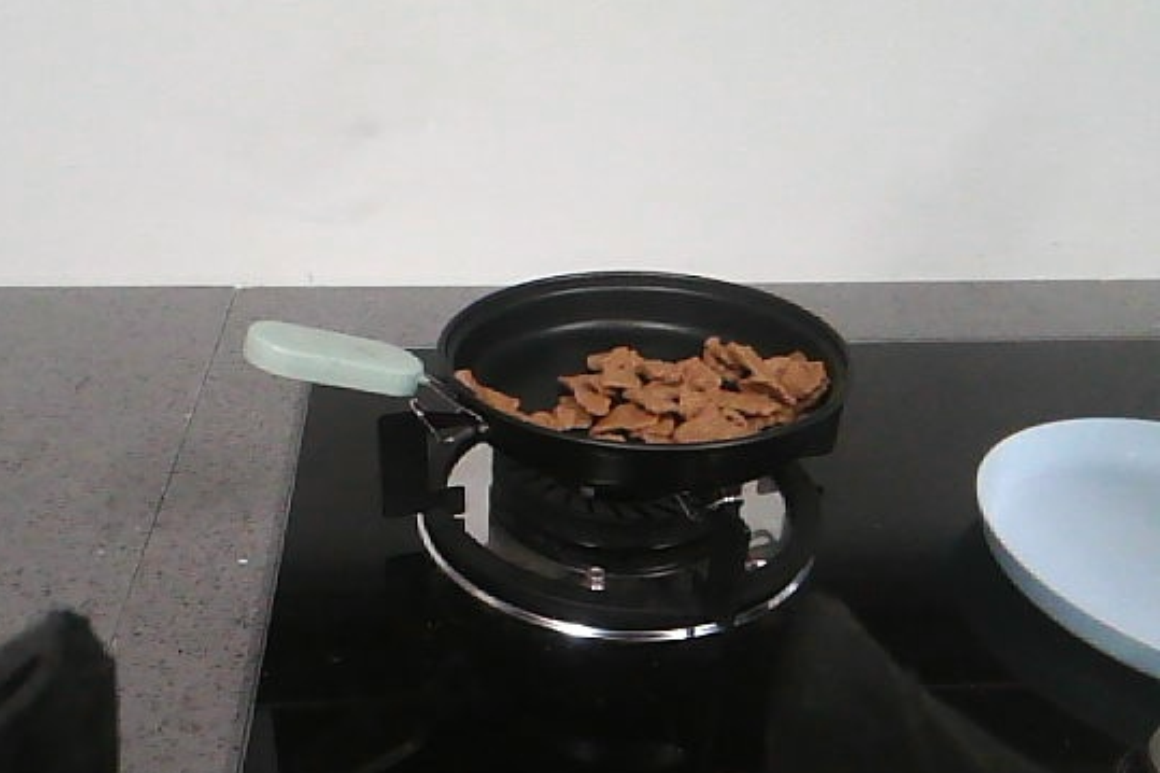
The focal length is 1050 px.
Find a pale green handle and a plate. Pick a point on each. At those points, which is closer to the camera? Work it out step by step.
Pale green handle: at (295, 352), depth ≈ 36.0 cm
Plate: at (1070, 485), depth ≈ 48.8 cm
Comparison: 36.0 < 48.8
Answer: pale green handle
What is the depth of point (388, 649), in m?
0.406
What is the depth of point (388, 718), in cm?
37.6
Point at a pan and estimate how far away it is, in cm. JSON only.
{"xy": [530, 334], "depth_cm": 48.4}
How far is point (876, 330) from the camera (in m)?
0.651
